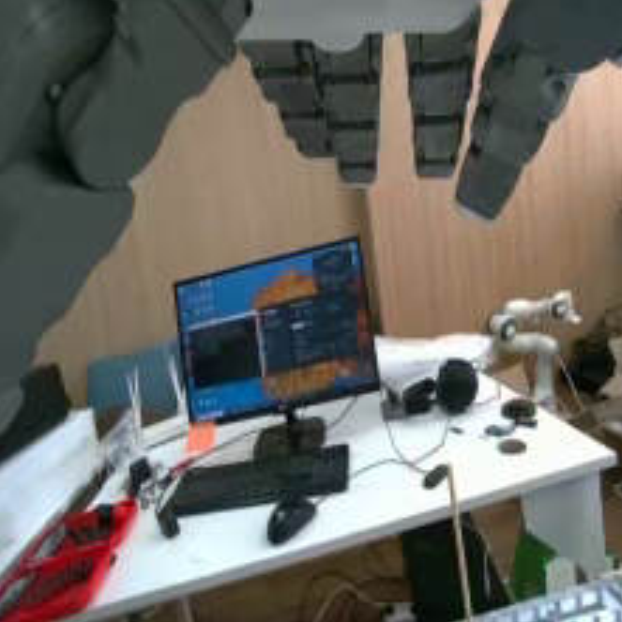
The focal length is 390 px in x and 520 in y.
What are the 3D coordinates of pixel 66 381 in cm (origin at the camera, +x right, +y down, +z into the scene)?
(-172.1, 37.3, 271.7)

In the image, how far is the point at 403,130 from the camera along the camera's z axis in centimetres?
256.7

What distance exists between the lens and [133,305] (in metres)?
2.722

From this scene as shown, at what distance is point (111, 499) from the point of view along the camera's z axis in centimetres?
103.6

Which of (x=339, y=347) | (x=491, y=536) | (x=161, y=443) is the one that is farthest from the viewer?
(x=491, y=536)

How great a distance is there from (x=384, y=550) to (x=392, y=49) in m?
2.318

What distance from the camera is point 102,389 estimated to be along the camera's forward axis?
253.1 centimetres

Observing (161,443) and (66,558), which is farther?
(161,443)

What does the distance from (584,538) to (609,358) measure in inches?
103.60

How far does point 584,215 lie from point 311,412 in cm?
266.1

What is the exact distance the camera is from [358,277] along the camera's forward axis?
1061 millimetres

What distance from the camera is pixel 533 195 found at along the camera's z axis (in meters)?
2.757

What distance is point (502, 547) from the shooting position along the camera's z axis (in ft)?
5.552

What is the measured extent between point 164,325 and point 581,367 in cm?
306.8

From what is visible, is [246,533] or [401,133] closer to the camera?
[246,533]

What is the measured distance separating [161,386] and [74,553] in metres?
1.744

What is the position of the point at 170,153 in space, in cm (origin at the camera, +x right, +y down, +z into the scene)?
(-97.7, -82.6, 267.9)

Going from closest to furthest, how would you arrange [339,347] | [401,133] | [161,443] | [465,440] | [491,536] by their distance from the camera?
[465,440] → [339,347] → [161,443] → [491,536] → [401,133]

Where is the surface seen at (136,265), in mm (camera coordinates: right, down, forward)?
(-1222, -238, 2708)

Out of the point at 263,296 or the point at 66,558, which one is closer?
the point at 66,558

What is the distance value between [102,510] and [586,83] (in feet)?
11.437

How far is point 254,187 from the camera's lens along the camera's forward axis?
2.719 metres

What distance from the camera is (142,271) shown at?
8.898 feet
